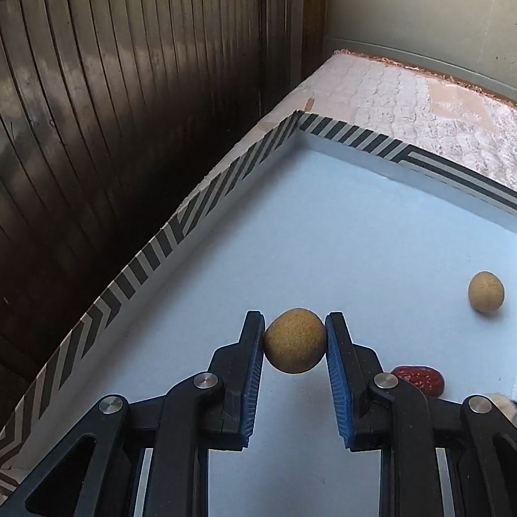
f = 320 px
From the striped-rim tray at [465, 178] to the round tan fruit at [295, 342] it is nineteen centimetres.
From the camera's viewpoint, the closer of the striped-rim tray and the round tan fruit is the round tan fruit.
